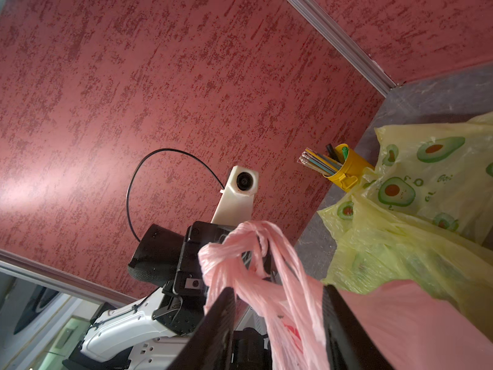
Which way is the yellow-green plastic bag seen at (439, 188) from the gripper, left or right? right
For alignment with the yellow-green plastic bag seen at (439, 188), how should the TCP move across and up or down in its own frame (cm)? right: 28.3 cm and down: 8.2 cm
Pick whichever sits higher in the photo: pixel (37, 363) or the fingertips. the fingertips
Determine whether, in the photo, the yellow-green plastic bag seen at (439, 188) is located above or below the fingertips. above
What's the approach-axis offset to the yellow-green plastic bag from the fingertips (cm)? around 25.6 cm
